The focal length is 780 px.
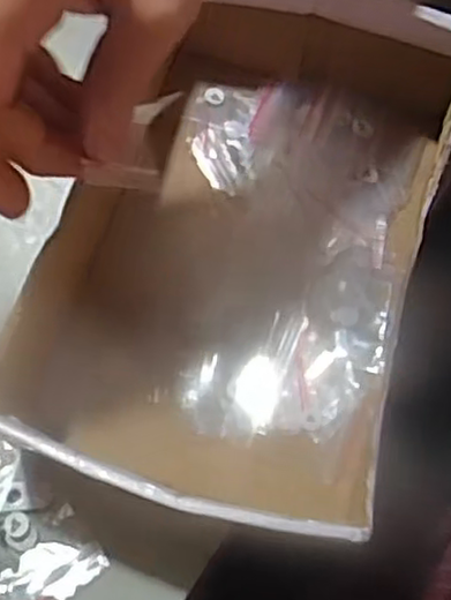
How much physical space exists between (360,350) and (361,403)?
0.025 meters

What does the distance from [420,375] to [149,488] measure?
30.5 cm

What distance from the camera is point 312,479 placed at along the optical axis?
1.107 ft

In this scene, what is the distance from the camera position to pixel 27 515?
333mm

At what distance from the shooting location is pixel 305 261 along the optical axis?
36.8cm

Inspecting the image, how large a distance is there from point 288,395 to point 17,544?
0.130 meters

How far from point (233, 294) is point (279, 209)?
0.154 feet

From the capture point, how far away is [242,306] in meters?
0.367

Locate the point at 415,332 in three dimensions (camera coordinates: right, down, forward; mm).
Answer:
(133, 23, 544)

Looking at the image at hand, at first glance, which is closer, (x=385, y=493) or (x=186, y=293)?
(x=186, y=293)

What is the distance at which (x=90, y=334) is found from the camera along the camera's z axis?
357 millimetres

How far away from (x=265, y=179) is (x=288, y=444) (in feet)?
0.416

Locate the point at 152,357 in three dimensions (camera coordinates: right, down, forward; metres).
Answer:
(-0.033, 0.026, 0.359)

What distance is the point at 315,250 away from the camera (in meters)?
0.368

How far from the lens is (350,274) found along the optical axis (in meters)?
0.367

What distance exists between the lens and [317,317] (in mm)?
363

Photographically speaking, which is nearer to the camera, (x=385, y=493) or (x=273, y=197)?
(x=273, y=197)

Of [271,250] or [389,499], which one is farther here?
[389,499]

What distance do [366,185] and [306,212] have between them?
0.112ft

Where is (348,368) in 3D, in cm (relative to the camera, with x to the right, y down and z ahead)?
(5.6, 3.1, 35.3)

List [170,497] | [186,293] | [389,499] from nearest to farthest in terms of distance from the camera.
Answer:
[170,497], [186,293], [389,499]

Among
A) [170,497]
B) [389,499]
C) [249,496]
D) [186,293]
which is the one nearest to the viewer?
[170,497]

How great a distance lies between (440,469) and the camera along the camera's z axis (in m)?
0.497
